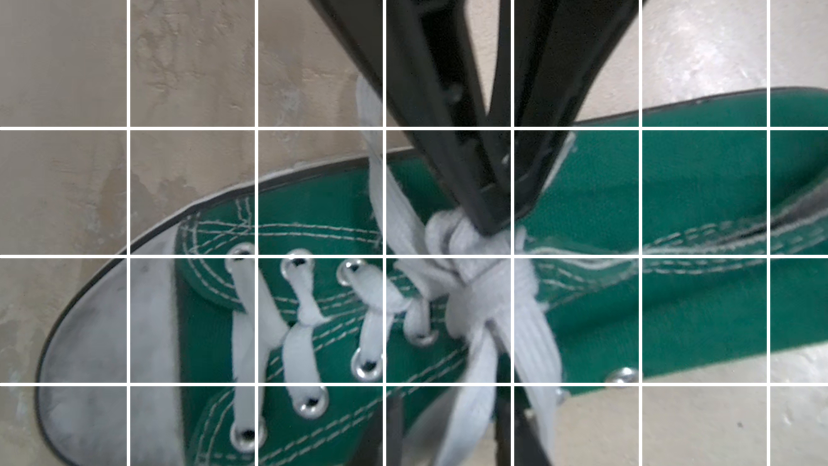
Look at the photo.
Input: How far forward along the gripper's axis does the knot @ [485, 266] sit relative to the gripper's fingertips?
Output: 0.5 inches
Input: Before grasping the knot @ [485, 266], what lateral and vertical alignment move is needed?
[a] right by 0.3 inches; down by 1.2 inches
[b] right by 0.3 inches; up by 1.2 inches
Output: [b] right by 0.3 inches; up by 1.2 inches
